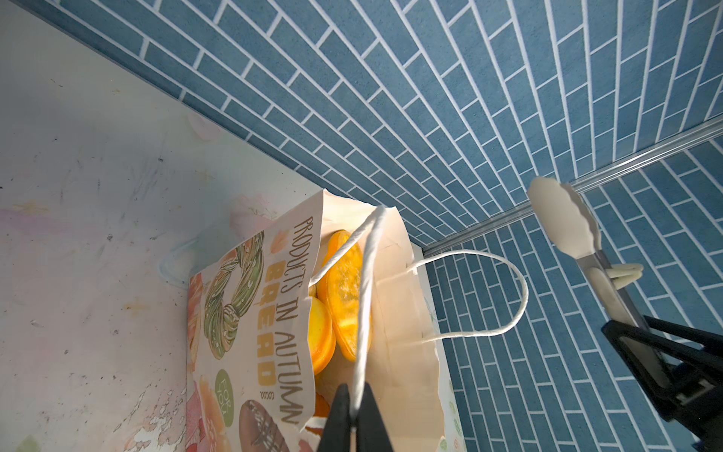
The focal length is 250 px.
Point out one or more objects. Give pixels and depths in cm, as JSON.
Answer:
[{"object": "paper bag", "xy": [250, 312], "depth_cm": 18.5}]

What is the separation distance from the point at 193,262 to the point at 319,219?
0.939ft

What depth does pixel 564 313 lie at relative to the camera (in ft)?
2.373

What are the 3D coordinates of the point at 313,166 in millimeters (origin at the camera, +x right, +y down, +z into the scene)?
(-106, -171, 633)

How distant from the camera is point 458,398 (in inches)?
33.56

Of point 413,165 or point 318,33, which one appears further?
point 413,165

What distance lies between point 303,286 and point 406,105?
0.483m

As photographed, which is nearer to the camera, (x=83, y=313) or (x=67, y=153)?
(x=83, y=313)

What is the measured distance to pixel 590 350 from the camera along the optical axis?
66.7 centimetres

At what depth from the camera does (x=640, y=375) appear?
0.227 metres

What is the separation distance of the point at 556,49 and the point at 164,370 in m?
0.756

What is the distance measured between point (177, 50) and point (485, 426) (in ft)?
3.711

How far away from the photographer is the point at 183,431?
0.292 metres

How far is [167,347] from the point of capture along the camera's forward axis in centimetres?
30.6

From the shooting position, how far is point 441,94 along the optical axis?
50.4 cm

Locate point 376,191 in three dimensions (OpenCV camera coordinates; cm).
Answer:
(6.0, -13.1, 73.6)

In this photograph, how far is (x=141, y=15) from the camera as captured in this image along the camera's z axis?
362 mm

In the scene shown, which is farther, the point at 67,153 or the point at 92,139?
the point at 92,139
